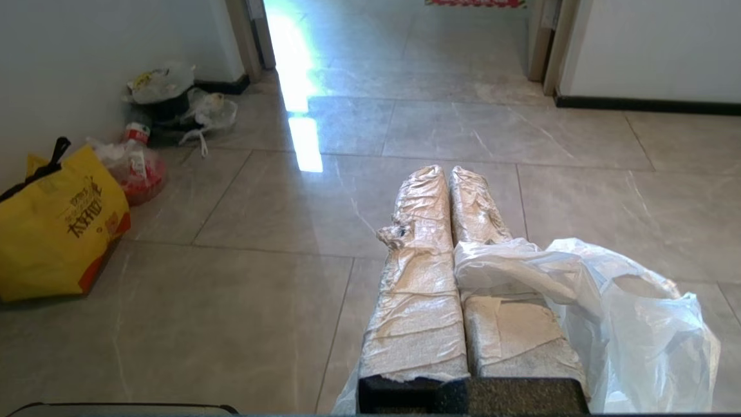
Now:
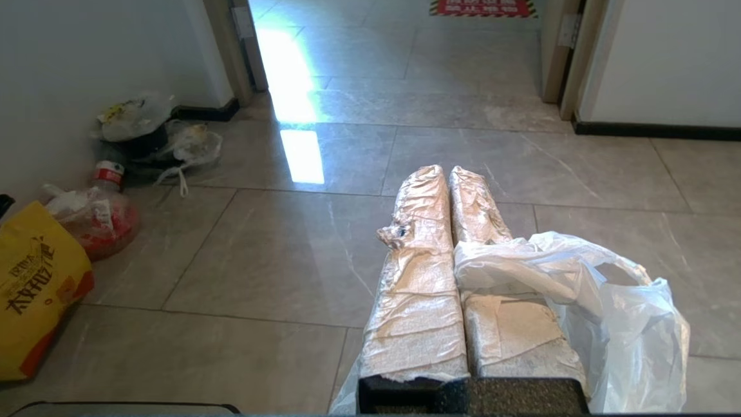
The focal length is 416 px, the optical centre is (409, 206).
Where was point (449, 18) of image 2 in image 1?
[443, 7]
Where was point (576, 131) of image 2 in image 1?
[557, 104]
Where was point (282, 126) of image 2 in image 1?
[288, 99]
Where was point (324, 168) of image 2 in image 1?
[329, 134]
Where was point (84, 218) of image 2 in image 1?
[122, 167]
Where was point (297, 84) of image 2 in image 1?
[302, 64]
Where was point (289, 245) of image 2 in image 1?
[301, 194]
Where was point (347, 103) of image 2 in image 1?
[349, 80]
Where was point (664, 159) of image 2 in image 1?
[634, 128]
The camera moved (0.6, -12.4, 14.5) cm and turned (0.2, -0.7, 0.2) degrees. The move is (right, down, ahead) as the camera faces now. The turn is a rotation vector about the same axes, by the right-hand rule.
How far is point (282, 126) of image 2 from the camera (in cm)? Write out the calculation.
Match in image 1: (288, 99)
Lens distortion: small
With the camera's turn undone = (288, 99) rotated by (-0.2, 0.7, -0.2) degrees = (293, 101)
Parallax in y = 101 - 126 = -25 px
Pixels from centre = 101 - 206 = -105 px
Depth = (focal length * move down - pixels from centre * move ahead) / parallax = (416 * (-12.4) - (-105) * 14.5) / (-25) = (-5158.4 - (-1522.5)) / (-25) = -3635.9 / (-25) = 145.4 cm
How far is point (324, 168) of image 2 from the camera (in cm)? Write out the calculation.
Match in image 1: (329, 134)
Lens distortion: small
With the camera's turn undone = (329, 134) rotated by (-0.2, 0.7, -0.2) degrees = (334, 136)
Parallax in y = 136 - 168 = -32 px
Pixels from centre = 136 - 206 = -70 px
Depth = (focal length * move down - pixels from centre * move ahead) / parallax = (416 * (-12.4) - (-70) * 14.5) / (-32) = (-5158.4 - (-1015)) / (-32) = -4143.4 / (-32) = 129.5 cm
